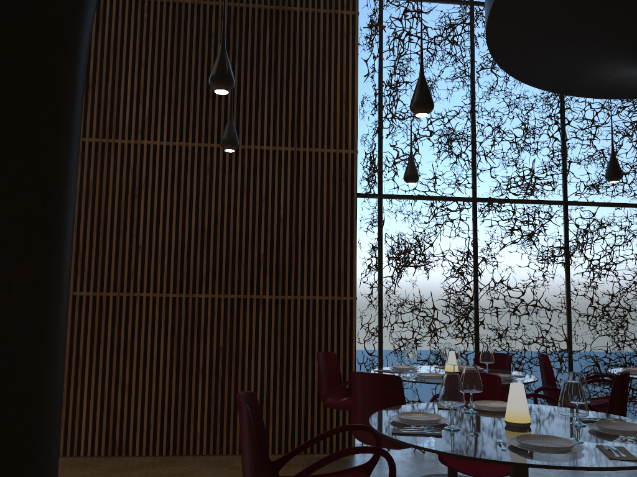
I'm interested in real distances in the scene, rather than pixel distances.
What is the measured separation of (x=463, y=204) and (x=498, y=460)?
5.38 m

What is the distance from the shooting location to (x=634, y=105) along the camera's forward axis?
807 cm

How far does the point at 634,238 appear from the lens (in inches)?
307

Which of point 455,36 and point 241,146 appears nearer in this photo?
point 241,146

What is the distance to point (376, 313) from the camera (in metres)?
7.50

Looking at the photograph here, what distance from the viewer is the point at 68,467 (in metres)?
6.06

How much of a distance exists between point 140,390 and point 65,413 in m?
0.90

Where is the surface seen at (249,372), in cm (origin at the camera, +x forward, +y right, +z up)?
(683, -86, -149)

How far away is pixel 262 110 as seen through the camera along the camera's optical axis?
23.6ft

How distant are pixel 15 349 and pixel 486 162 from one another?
741 cm

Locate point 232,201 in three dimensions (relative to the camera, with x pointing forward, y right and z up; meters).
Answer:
(6.98, -1.08, 0.66)

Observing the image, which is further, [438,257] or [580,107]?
[580,107]

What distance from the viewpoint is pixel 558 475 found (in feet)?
19.8

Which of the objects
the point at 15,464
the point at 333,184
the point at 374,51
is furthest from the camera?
the point at 374,51

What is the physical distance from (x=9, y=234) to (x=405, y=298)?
21.4 ft

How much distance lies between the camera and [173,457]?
6.53m

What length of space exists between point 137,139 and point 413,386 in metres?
4.85

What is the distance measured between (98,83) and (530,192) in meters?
6.04

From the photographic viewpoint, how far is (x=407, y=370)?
5.89 metres

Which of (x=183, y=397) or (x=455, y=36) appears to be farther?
(x=455, y=36)

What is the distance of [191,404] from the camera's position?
6723mm

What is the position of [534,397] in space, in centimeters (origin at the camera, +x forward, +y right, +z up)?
(489, 191, -128)

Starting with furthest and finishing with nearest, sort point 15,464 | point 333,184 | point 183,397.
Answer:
1. point 333,184
2. point 183,397
3. point 15,464
